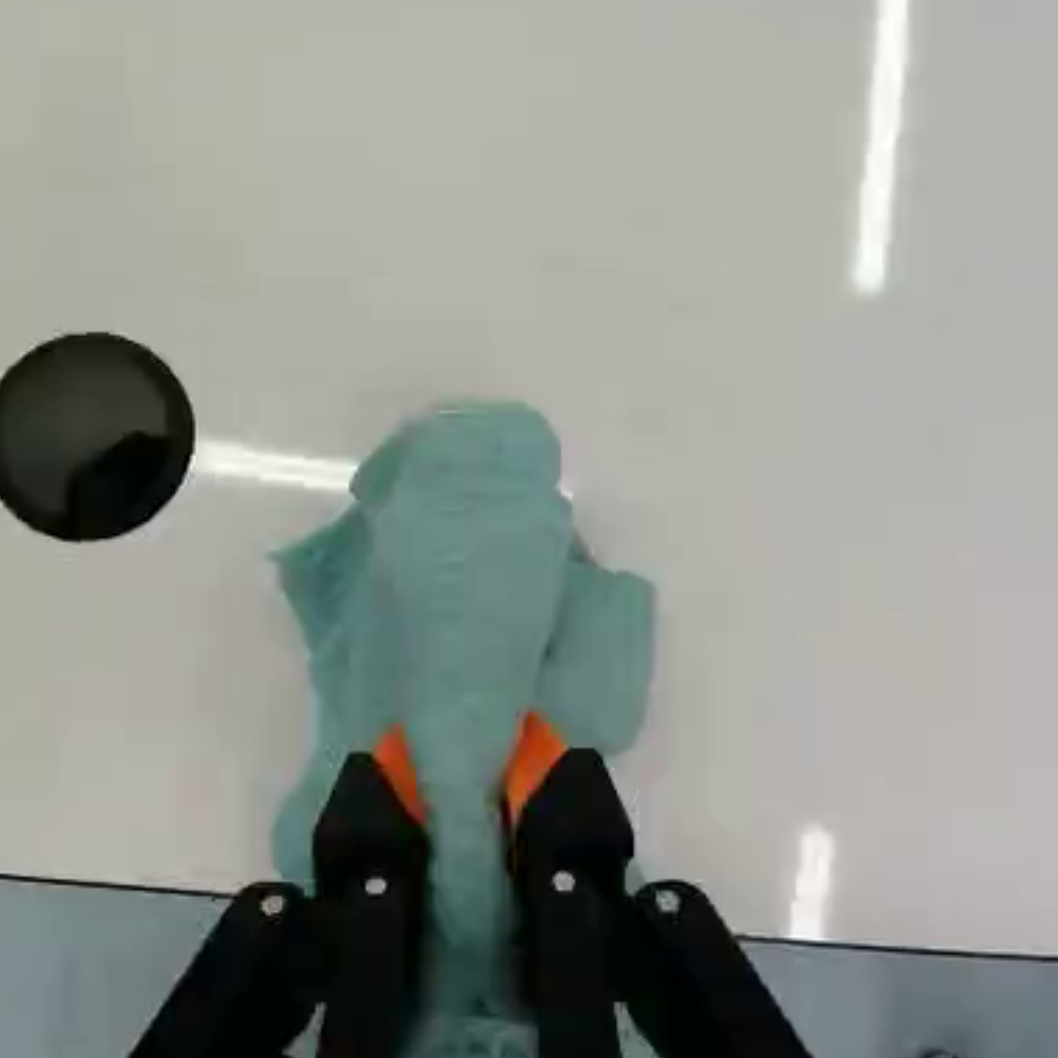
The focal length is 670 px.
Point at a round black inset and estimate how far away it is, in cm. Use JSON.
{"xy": [85, 439], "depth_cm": 28.0}
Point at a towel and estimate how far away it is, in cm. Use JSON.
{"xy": [478, 579], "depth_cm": 15.0}
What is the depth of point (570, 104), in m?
0.288
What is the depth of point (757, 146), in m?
0.287
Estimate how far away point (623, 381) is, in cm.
28.2
